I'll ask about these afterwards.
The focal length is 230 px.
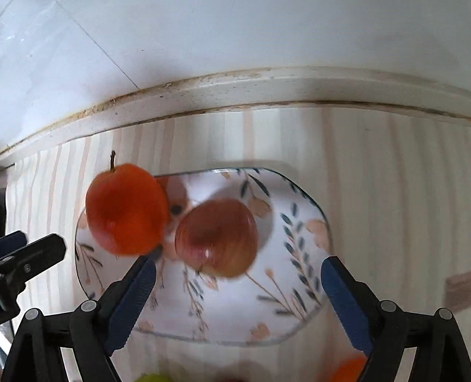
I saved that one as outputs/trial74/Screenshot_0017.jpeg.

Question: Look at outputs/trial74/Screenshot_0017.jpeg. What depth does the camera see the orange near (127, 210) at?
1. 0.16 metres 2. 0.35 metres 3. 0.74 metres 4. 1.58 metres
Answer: 1.

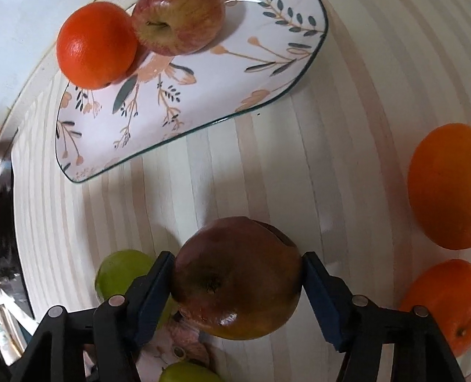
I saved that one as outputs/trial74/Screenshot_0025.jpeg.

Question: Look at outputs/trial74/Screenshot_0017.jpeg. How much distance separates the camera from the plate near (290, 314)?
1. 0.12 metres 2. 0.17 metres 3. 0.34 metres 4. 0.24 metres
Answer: 2.

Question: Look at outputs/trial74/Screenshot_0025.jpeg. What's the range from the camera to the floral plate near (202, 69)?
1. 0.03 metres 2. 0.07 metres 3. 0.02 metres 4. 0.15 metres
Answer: 4.

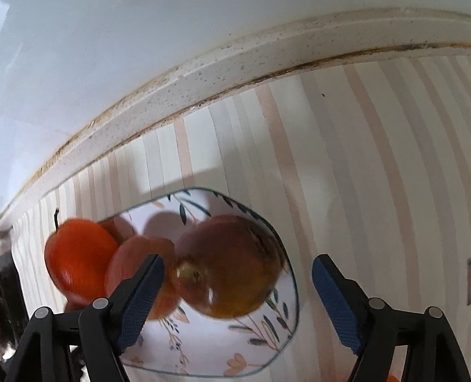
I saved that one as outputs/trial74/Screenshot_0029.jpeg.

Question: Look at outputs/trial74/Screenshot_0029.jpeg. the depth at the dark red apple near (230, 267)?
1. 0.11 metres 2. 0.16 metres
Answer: 1.

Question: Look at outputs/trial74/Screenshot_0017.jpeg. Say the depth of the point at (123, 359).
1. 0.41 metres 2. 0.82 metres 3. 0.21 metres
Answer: 3.

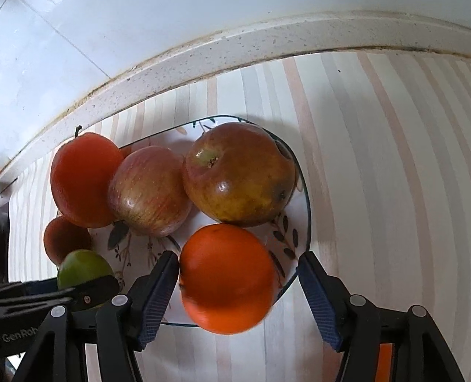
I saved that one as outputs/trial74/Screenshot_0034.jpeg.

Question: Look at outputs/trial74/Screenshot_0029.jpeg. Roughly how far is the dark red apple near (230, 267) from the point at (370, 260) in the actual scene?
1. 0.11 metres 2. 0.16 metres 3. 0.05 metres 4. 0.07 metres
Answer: 1.

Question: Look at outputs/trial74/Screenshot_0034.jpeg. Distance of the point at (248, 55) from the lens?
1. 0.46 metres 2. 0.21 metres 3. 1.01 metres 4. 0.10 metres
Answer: 2.

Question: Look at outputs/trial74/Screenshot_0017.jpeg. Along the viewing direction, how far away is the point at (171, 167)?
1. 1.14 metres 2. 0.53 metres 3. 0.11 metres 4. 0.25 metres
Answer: 4.

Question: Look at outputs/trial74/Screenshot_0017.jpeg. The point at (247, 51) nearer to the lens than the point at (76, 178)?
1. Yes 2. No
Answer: 1.

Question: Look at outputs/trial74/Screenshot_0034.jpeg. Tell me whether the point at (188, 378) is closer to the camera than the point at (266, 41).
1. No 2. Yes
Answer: 2.

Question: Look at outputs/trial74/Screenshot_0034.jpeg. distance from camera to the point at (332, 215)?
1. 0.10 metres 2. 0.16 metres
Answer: 2.

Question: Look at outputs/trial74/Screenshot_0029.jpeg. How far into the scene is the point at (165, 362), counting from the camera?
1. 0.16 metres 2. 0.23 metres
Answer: 1.

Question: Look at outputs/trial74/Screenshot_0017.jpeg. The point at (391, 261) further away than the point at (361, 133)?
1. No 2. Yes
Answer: 1.

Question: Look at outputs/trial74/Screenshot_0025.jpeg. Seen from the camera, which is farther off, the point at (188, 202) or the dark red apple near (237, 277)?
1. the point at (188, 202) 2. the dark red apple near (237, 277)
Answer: 1.

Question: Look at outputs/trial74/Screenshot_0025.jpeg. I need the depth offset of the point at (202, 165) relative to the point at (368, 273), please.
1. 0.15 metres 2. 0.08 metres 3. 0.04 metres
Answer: 3.

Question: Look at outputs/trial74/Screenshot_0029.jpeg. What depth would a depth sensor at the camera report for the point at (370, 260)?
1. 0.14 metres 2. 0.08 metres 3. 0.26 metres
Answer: 1.

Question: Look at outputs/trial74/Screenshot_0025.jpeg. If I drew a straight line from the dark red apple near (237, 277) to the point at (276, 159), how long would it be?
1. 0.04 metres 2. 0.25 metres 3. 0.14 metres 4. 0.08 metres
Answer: 4.

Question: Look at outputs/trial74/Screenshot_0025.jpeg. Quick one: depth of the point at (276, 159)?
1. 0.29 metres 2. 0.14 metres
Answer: 2.

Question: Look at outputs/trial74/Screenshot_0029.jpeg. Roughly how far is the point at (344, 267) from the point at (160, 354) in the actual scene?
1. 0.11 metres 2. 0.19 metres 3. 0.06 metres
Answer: 2.

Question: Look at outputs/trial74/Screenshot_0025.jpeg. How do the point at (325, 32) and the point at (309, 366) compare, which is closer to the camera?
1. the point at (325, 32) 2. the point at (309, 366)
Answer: 1.

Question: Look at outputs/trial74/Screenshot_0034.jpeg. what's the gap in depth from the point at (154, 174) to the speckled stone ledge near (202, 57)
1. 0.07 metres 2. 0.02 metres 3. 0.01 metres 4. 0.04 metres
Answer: 1.

